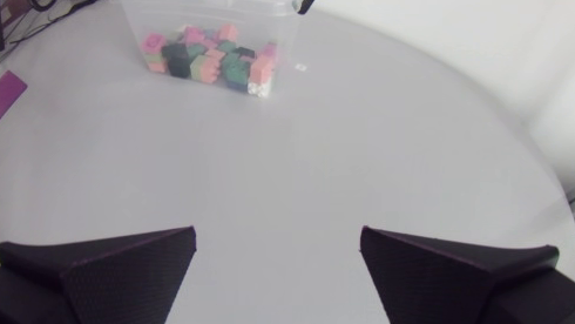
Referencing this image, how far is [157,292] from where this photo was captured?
70 mm

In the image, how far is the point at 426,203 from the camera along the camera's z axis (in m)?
0.337

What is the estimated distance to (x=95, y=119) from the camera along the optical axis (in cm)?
35.6

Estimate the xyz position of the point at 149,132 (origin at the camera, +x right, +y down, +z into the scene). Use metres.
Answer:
(-0.201, -0.044, 0.352)

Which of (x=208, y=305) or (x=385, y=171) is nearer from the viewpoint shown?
(x=208, y=305)

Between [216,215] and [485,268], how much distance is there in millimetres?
290

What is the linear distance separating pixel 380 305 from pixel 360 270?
0.050 metres

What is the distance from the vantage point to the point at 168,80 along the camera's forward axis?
41.4 cm

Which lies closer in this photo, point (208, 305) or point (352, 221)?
point (208, 305)

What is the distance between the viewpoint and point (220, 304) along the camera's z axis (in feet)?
0.804

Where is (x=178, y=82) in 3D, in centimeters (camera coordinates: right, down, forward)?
(-18.3, -13.5, 41.2)

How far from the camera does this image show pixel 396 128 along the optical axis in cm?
40.8

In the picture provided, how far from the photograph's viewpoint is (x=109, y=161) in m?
0.318

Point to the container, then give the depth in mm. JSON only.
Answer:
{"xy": [151, 0], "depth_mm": 264}

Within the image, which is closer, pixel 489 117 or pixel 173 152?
pixel 173 152

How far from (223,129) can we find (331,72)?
231 mm

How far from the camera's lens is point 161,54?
37.4 cm

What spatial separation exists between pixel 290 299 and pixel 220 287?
76 millimetres
